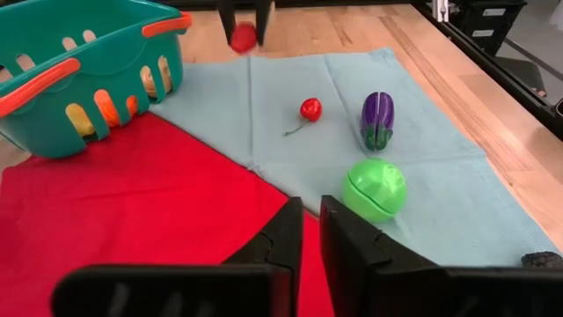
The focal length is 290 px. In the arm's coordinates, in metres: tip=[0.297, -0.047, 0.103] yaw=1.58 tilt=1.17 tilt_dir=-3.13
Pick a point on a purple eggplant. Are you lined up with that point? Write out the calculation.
Purple eggplant: pixel (378, 111)
Where the gripper would land if lowered vertically: (300, 311)
Gap right in the picture: about 0.085 m
Gap up in the picture: about 0.178 m
Picture right, in the arm's axes = (cos(yaw), sin(yaw)) = (cos(1.58), sin(1.58)) = (-0.009, 1.000)
Picture up, in the arm's axes = (-sin(yaw), cos(yaw)) = (-1.000, -0.009)
Move = gap right * picture right + gap up * picture up = 0.085 * (-0.009, 1.000) + 0.178 * (-1.000, -0.009) = (-0.179, 0.083) m
New position = tip + move = (0.297, -0.047) + (-0.179, 0.083) = (0.118, 0.036) m
Length of the move = sqrt((-0.179)^2 + 0.083^2) = 0.197 m
Lined up (within 0.02 m)? 0.197 >= 0.02, so no
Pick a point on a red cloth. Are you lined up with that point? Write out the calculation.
Red cloth: pixel (147, 201)
Where the gripper would land if lowered vertically: (300, 311)
Gap right in the picture: about -0.127 m
Gap up in the picture: about 0.086 m
Picture right, in the arm's axes = (cos(yaw), sin(yaw)) = (cos(1.58), sin(1.58)) = (-0.009, 1.000)
Picture up, in the arm's axes = (-sin(yaw), cos(yaw)) = (-1.000, -0.009)
Move = gap right * picture right + gap up * picture up = -0.127 * (-0.009, 1.000) + 0.086 * (-1.000, -0.009) = (-0.085, -0.128) m
New position = tip + move = (0.297, -0.047) + (-0.085, -0.128) = (0.212, -0.175) m
Length of the move = sqrt((-0.085)^2 + (-0.128)^2) = 0.154 m
Lined up (within 0.02 m)? 0.154 >= 0.02, so no
